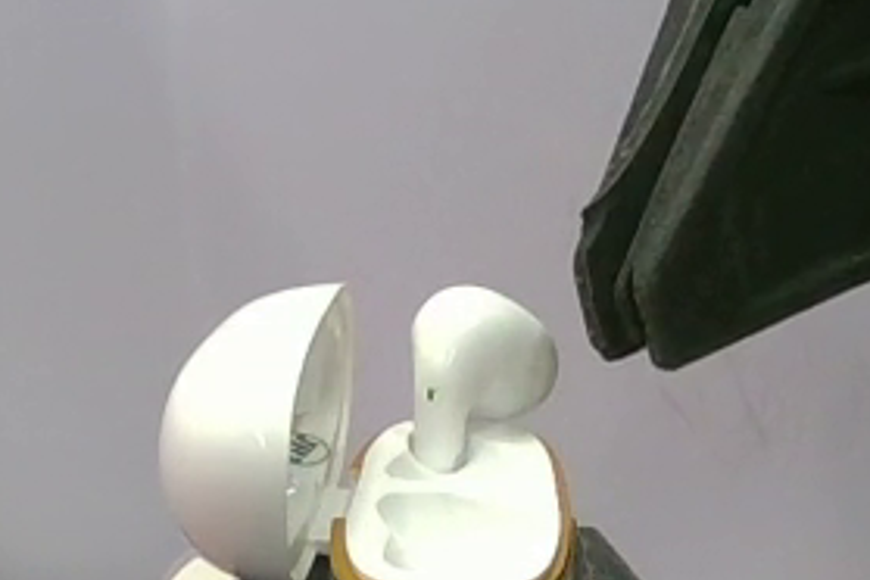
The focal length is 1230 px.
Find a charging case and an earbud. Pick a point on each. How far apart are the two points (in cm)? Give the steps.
Charging case: pixel (450, 565), depth ≈ 11.0 cm
Earbud: pixel (484, 357), depth ≈ 13.7 cm
Offset across the image ≈ 2.0 cm
Depth offset = 13.7 - 11.0 = 2.7 cm
Straight-line distance = √(offset across the image² + depth offset²) = √(2.0² + 2.7²) = 3.4 cm
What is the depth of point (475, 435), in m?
0.140
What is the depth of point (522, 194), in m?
0.704
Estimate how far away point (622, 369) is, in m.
0.729
